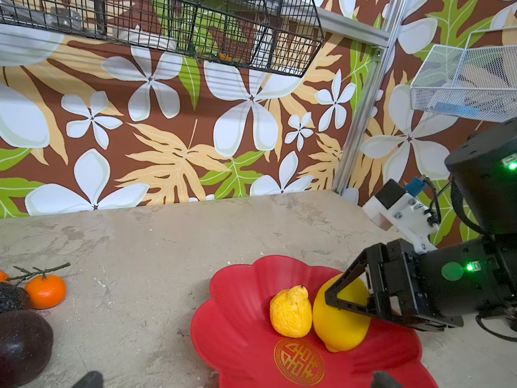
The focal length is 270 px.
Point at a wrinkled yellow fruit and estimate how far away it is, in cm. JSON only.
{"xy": [290, 305], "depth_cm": 32.7}
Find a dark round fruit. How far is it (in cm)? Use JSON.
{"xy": [14, 342], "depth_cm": 23.2}
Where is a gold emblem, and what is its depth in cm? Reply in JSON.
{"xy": [298, 361], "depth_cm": 31.7}
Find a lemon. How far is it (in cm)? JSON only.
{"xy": [341, 327], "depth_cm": 31.3}
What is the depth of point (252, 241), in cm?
53.2
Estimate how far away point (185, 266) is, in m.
0.435
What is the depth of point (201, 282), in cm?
40.9
